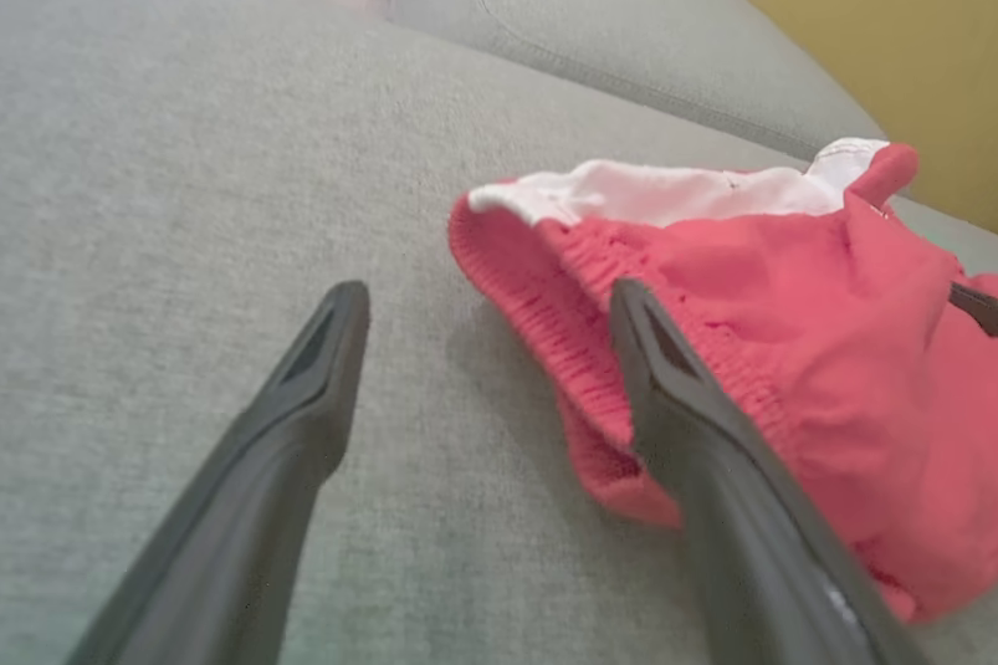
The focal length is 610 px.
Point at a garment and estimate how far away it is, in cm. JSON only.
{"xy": [912, 412], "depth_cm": 13.0}
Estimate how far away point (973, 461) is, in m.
0.158
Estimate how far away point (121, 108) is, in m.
0.179
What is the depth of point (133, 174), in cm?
16.1
